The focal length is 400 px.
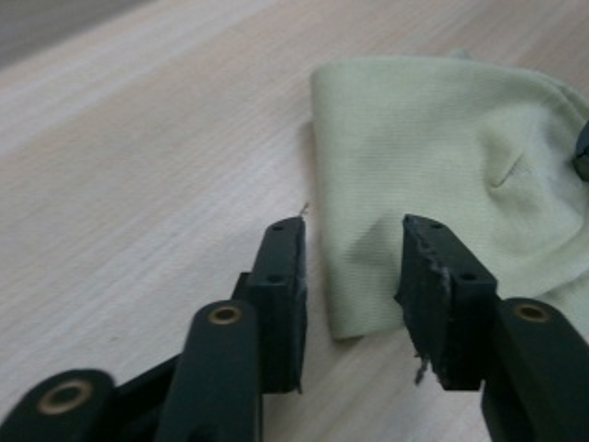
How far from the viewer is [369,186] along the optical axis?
101mm

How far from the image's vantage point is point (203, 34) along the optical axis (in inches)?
5.72

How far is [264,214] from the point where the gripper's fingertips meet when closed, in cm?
3.0

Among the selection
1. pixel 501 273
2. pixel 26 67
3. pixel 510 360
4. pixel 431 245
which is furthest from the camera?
pixel 26 67

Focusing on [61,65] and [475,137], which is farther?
[61,65]

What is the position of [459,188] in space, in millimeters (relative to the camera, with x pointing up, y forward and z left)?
(9, 107, -46)

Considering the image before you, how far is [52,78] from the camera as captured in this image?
0.427ft

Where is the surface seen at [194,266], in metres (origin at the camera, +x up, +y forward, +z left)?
(-0.012, 0.113, 0.027)

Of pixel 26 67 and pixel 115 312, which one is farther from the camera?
pixel 26 67

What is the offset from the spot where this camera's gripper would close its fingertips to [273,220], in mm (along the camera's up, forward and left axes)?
(8, 9, 24)

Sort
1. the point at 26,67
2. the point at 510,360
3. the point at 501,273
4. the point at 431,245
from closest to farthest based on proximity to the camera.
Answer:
the point at 510,360, the point at 431,245, the point at 501,273, the point at 26,67

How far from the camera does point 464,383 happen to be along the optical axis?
0.067 m

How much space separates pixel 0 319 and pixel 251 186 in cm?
7.1

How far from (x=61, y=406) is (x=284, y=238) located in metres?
0.048

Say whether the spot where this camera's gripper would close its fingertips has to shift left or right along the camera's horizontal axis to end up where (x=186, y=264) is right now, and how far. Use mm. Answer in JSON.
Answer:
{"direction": "left", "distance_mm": 48}

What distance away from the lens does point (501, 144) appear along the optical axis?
10.9 cm

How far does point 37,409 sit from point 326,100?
8.5cm

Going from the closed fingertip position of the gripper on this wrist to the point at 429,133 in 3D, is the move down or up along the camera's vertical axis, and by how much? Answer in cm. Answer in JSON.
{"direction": "up", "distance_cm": 3.1}

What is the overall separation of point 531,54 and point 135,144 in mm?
164

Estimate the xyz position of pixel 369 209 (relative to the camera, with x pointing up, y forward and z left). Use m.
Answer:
(0.003, 0.100, -0.019)

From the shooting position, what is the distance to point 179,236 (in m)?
0.116

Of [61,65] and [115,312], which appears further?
[61,65]

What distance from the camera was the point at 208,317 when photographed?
2.58 inches

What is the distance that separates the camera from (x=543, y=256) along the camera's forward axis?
0.345 ft

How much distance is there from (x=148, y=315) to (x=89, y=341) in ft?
0.048

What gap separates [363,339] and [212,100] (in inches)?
3.54

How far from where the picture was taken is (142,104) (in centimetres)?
13.1
